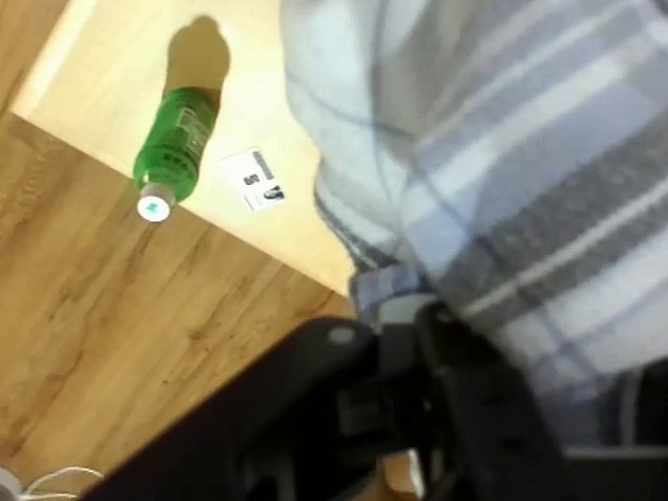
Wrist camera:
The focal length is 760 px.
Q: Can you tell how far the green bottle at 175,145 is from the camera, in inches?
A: 30.9 in
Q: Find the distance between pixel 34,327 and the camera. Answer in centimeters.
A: 173.3 cm
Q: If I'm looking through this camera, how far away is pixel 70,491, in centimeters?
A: 206.5 cm
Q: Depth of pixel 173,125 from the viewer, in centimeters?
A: 81.6 cm
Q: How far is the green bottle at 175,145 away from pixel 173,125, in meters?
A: 0.042 m
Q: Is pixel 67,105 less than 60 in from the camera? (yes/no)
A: yes
